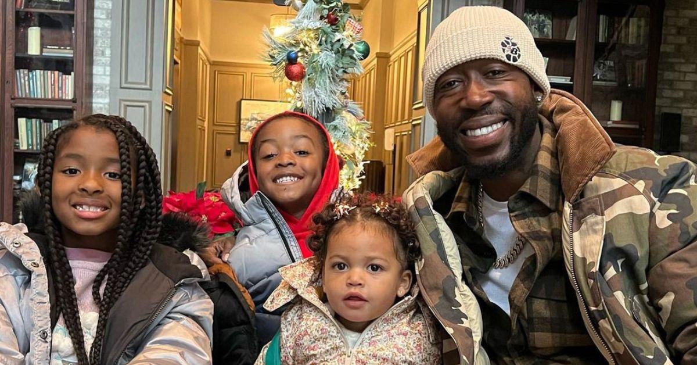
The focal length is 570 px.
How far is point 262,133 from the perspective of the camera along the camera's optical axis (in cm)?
206

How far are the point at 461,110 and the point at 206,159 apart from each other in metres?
8.79

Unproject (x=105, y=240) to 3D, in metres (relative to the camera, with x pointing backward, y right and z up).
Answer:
(-1.55, -0.66, -0.16)

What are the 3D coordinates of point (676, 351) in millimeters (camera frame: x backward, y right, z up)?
(-1216, 702, -361)

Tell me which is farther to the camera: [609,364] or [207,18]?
[207,18]

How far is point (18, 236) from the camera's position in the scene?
1.40 m

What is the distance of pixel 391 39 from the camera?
7820 mm

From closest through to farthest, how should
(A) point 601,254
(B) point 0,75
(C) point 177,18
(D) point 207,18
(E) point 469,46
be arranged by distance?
(A) point 601,254, (E) point 469,46, (B) point 0,75, (C) point 177,18, (D) point 207,18

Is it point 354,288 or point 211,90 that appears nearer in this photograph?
point 354,288

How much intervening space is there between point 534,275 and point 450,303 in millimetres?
223

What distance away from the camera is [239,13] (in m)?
10.0

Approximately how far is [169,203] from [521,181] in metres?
1.25

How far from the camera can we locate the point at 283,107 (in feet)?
28.1

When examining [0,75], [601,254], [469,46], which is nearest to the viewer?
[601,254]

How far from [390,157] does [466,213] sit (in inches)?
229

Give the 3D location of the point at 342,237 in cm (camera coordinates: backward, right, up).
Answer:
(-153, -1, -15)

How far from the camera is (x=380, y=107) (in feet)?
26.5

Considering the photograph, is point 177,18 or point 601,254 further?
point 177,18

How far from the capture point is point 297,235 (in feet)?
6.53

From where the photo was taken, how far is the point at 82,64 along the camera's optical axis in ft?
14.3

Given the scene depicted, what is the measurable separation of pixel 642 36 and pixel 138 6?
4.08m

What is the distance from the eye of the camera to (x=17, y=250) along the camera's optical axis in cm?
138

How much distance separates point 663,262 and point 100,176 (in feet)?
4.44
